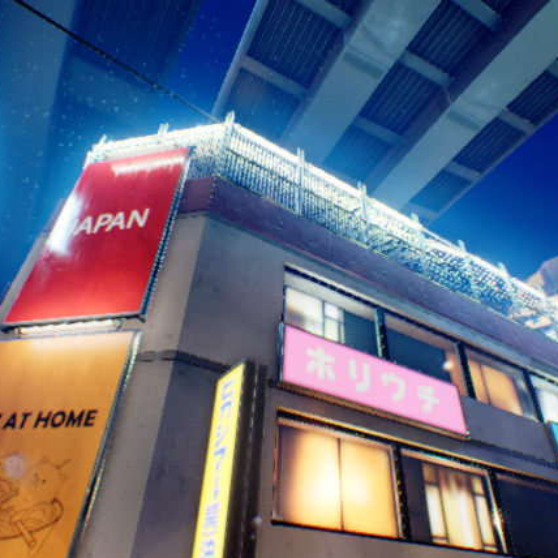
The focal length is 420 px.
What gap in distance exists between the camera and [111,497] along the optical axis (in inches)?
208

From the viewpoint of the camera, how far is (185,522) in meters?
5.32

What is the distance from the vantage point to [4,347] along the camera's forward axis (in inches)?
272

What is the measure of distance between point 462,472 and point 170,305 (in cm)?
730

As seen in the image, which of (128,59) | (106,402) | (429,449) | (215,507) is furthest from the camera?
(128,59)

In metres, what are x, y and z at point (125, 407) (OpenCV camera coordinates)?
(-2.16, 1.80, 5.98)

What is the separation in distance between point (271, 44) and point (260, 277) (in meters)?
14.3

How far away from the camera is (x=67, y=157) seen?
24.7 metres

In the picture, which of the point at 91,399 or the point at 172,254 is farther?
the point at 172,254

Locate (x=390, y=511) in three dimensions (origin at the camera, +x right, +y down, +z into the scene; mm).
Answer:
(2030, 4217, 7770)

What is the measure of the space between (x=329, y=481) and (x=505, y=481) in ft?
17.2

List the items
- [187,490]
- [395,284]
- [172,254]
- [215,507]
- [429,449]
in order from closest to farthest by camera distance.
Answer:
[215,507] < [187,490] < [172,254] < [429,449] < [395,284]

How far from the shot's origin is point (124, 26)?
1856 cm

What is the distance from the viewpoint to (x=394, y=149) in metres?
21.3

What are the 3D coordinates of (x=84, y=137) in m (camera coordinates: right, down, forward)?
(-11.17, -8.15, 23.68)

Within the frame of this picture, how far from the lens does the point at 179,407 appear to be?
235 inches

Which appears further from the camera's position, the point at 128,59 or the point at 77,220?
the point at 128,59

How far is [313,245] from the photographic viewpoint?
9.30 m

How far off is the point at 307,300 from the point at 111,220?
4.38 metres

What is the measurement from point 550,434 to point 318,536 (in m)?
7.76

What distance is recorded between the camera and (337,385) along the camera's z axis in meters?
7.52

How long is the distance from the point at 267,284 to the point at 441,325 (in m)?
5.09

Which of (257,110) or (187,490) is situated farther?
(257,110)
